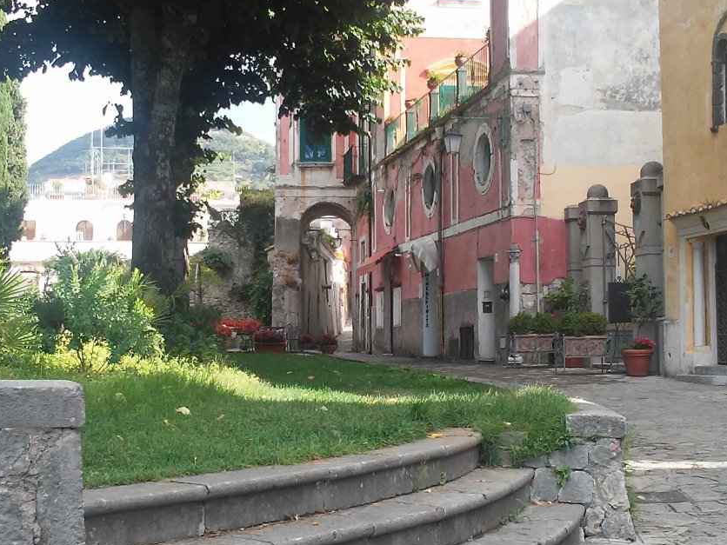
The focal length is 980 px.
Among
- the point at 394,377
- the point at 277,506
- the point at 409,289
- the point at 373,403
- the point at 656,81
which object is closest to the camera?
the point at 277,506

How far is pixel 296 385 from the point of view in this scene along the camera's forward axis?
415 inches

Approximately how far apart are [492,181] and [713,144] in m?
7.26

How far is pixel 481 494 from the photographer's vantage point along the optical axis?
527 centimetres

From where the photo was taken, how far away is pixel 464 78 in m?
24.3

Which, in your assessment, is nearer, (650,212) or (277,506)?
(277,506)

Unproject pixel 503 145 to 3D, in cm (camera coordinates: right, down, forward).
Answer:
(308, -280, 2152)

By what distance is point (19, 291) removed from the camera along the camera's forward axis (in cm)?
849

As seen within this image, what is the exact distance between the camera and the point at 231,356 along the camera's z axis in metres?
15.8

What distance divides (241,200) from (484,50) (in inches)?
827

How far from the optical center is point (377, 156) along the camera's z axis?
32.2 m

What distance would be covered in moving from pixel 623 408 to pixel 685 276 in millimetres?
5602

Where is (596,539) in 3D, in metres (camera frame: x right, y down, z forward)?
(1.45, 1.65, 6.06)

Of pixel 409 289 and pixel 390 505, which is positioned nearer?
pixel 390 505

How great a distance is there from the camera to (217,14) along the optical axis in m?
13.4

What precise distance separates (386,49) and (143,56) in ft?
17.6

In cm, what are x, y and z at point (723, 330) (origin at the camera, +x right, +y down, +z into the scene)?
(596, 96, 1619)

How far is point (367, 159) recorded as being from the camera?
109ft

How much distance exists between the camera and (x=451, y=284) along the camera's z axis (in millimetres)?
25111

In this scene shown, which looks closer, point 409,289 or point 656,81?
point 656,81

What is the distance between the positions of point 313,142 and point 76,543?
580 inches

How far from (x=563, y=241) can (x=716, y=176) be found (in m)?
5.65

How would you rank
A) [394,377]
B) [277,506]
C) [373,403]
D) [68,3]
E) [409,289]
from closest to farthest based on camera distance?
[277,506] < [373,403] < [394,377] < [68,3] < [409,289]
